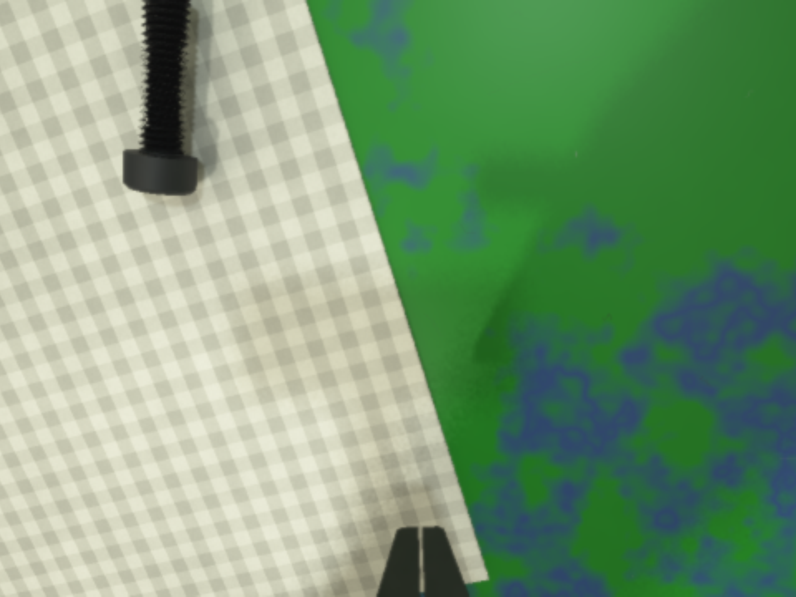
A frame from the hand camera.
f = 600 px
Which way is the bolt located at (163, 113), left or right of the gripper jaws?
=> left
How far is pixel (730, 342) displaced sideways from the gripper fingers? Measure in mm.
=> 88 to the right
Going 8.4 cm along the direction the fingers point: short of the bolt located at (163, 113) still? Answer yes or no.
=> No
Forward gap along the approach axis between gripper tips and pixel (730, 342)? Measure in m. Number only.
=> 0.041
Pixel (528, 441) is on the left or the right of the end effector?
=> right
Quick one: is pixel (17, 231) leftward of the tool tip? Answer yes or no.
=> Yes
